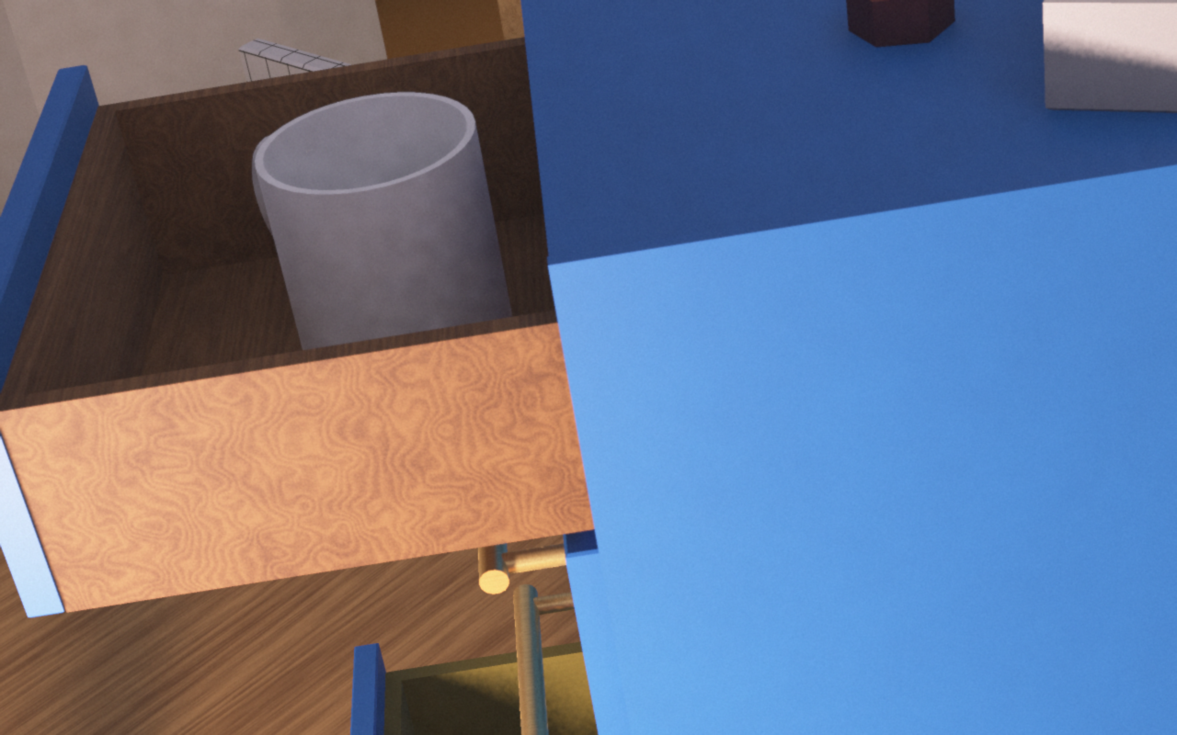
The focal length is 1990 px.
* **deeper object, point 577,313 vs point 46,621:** point 46,621
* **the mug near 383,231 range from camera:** 69.1 cm
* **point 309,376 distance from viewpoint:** 61.3 cm
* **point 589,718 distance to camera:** 98.7 cm
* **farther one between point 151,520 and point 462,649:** point 462,649
